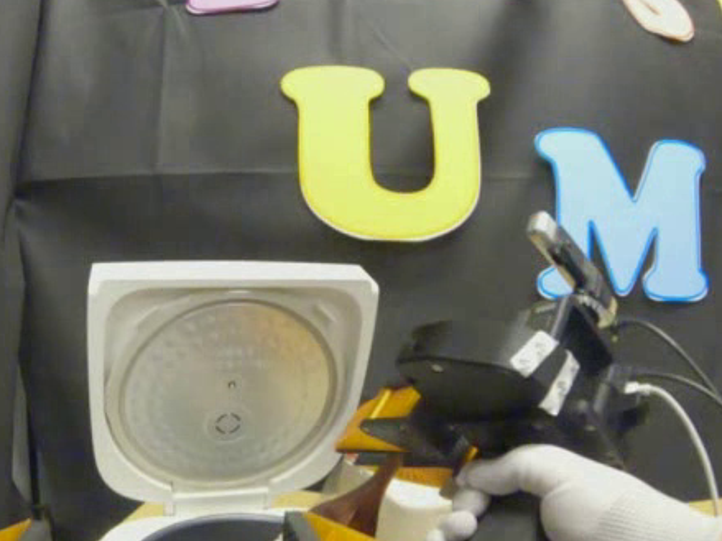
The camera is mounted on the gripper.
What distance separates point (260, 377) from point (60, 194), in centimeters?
69

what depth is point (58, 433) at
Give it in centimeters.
90

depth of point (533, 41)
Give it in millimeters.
921

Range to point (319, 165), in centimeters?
90

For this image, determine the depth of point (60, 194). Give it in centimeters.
88

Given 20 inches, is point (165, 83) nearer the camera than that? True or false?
false

